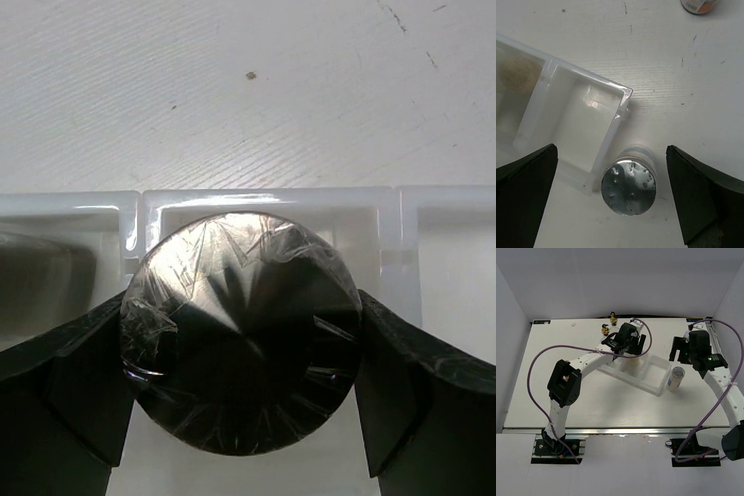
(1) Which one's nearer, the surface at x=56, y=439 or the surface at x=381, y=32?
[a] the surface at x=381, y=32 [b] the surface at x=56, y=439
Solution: [b]
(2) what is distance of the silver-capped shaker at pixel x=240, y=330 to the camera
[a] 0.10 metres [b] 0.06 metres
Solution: [a]
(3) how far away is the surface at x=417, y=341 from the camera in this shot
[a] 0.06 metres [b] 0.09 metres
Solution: [b]
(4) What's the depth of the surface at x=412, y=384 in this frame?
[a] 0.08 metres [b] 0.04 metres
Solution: [a]
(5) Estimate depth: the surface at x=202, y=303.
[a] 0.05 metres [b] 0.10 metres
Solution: [b]
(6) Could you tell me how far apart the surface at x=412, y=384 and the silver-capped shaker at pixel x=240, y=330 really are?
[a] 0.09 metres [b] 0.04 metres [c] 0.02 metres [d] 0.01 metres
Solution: [b]
